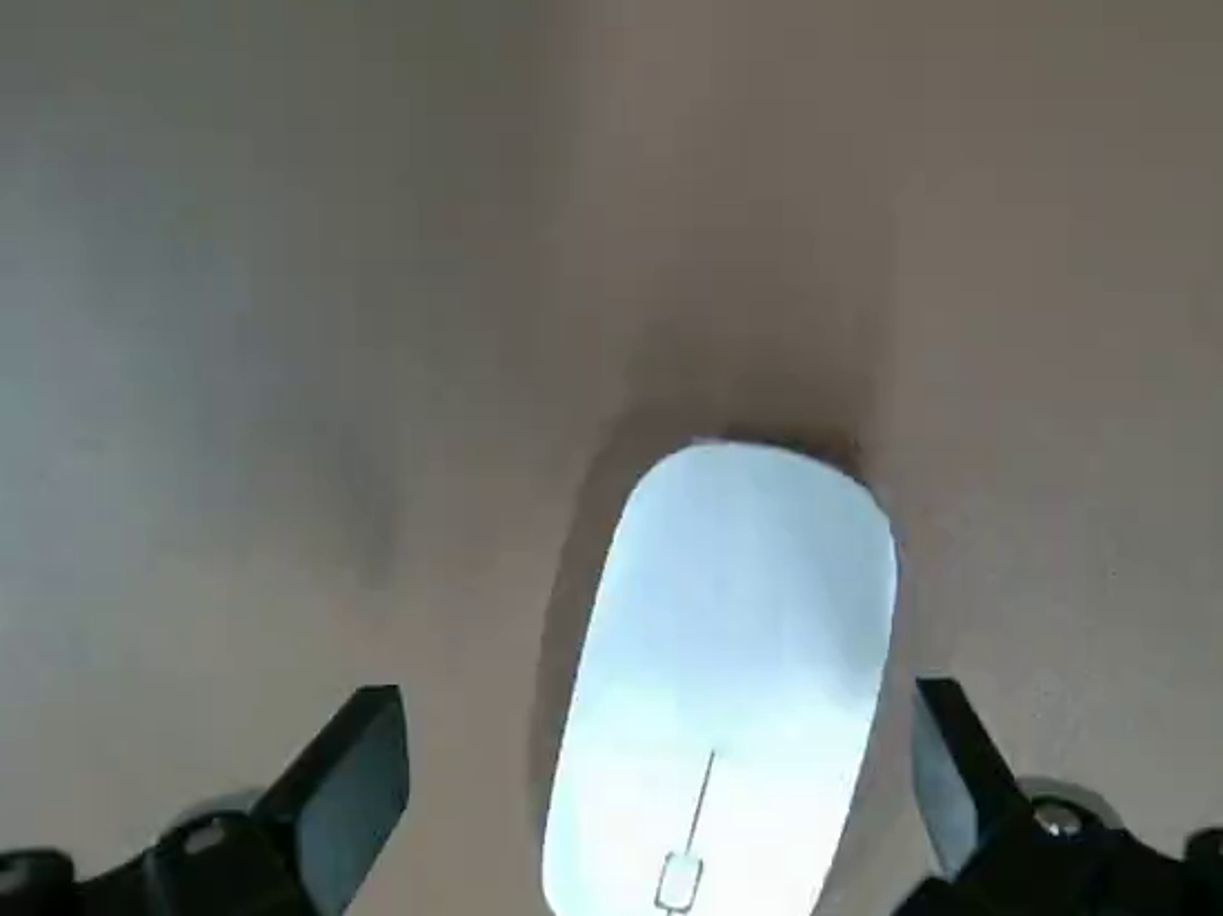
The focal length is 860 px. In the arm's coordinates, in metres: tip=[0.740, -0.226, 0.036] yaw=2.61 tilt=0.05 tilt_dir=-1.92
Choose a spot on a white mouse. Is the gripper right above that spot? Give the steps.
White mouse: at (719, 670)
Going straight down, the gripper lands at: (669, 675)
Error right in the picture ≈ 0.010 m
Error up in the picture ≈ 0.001 m
Picture right, in the arm's axes = (cos(yaw), sin(yaw)) = (cos(2.61), sin(2.61)) = (-0.862, 0.507)
Picture up, in the arm's axes = (-sin(yaw), cos(yaw)) = (-0.507, -0.862)
Move = error right × picture right + error up × picture up = 0.010 × (-0.862, 0.507) + 0.001 × (-0.507, -0.862) = (-0.009, 0.004) m
Target = tip + move = (0.740, -0.226) + (-0.009, 0.004) = (0.731, -0.222) m
Distance to move = √((-0.009)² + 0.004²) = 0.010 m
Lined up (within 0.02 m)? 0.010 < 0.02, so yes
